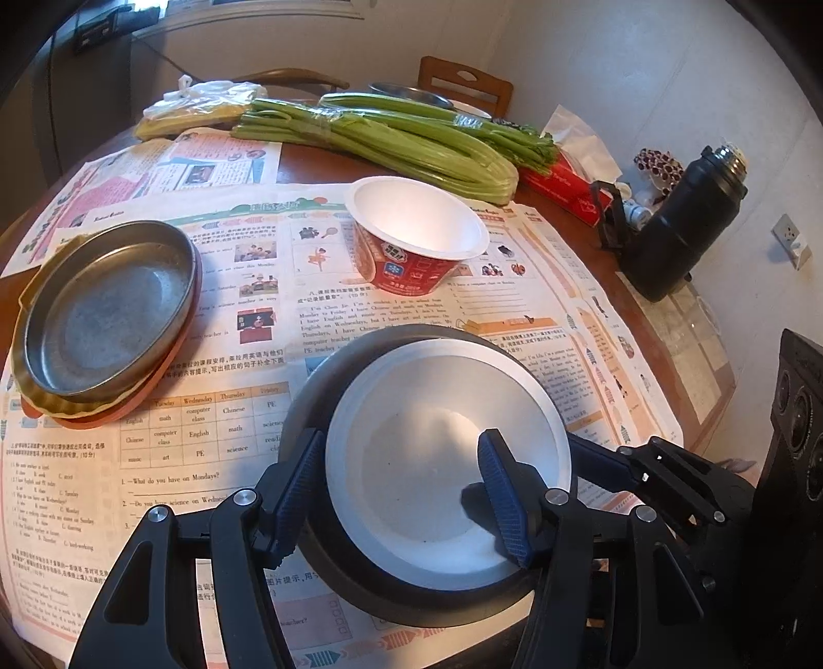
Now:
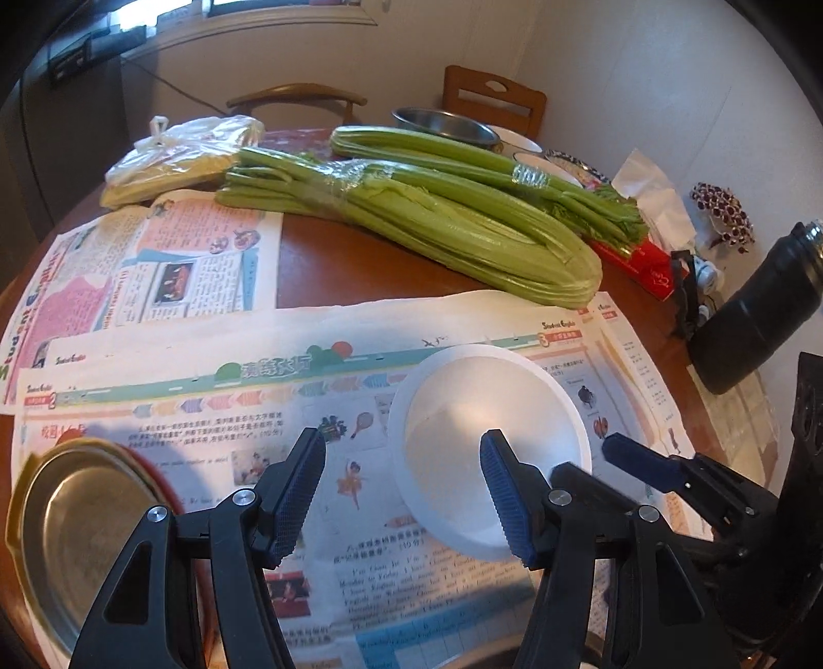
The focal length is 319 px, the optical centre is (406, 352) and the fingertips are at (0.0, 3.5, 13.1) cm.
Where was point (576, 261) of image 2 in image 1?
[494, 166]
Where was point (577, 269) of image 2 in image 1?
[495, 172]
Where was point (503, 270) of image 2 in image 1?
[440, 171]
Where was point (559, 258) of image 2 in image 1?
[482, 165]
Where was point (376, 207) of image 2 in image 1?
[350, 131]
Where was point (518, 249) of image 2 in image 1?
[451, 158]
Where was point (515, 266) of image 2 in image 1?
[449, 168]
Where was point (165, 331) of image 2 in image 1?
[194, 193]
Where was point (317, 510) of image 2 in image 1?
[292, 271]
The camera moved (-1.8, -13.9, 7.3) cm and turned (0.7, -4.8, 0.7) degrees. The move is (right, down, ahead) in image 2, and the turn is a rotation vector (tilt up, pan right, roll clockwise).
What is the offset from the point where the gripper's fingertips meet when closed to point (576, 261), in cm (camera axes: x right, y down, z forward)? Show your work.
Match in image 1: (494, 166)
Lens distortion: too large to triangulate
Estimated depth ≈ 24.0 cm
Right of the camera ≈ 14.8 cm
Down from the camera ≈ -7.9 cm
From the fingertips = (right, down, depth) - fingertips = (14.8, -7.9, 24.0) - (0.0, 3.5, 13.1) = (14.8, -11.4, 10.9) cm
Between the fingers? no
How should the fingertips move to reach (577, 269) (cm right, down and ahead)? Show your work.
Match in image 1: (495, 172)
Lens distortion: too large to triangulate
Estimated depth ≈ 24.2 cm
Right of the camera ≈ 14.9 cm
Down from the camera ≈ -7.2 cm
From the fingertips = (right, down, depth) - fingertips = (14.9, -7.2, 24.2) - (0.0, 3.5, 13.1) = (14.9, -10.7, 11.1) cm
Between the fingers? no
